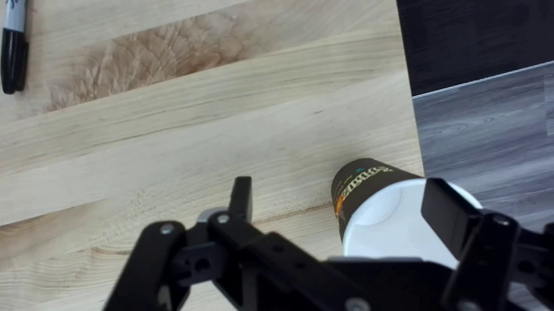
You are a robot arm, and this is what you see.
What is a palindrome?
A palindrome is a word or phrase that reads the same forwards and backwards.
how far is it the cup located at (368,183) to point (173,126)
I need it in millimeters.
168
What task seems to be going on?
The gripper seems to be reaching for a paper cup on a wooden table.
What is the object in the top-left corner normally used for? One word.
Writing
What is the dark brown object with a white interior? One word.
Cup
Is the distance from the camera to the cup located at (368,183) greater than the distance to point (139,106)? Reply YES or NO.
NO
